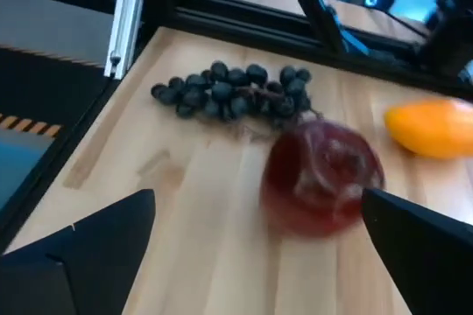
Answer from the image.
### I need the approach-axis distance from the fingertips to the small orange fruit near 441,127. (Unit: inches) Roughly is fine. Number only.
6

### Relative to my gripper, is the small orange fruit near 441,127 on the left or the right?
right

